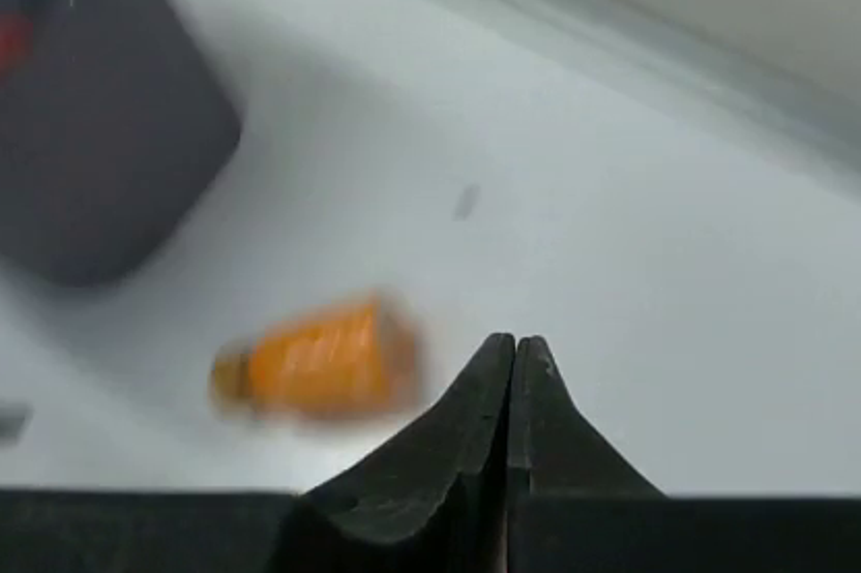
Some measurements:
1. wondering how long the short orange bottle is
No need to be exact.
0.14 meters.
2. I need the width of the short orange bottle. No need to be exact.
0.06 meters
